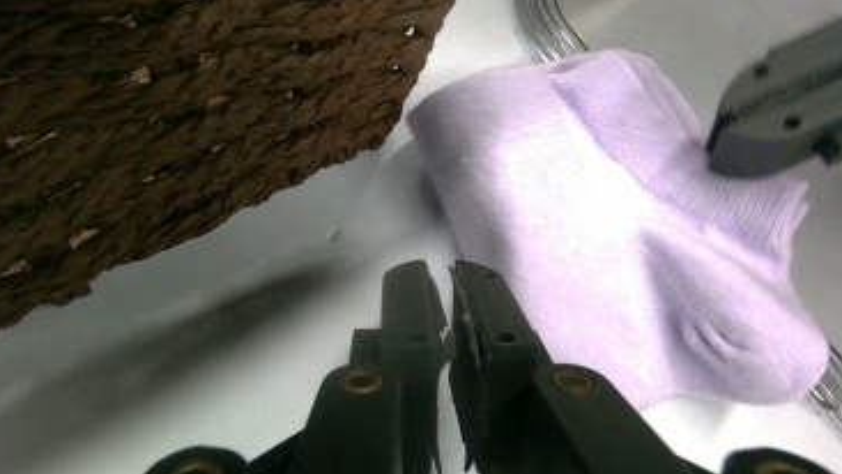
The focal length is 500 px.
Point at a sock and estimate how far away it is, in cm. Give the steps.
Pixel: (617, 226)
Endpoints: (447, 88), (818, 377)
Apparent size = √((818 - 447)² + (377 - 88)²) = 470 px
True size ≈ 9.6 cm
Depth = focal length × true size / apparent size = 500 × 9.6 / 470 = 10.2 cm
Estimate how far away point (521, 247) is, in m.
0.102
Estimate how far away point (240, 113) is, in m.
0.086
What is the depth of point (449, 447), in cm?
10.9
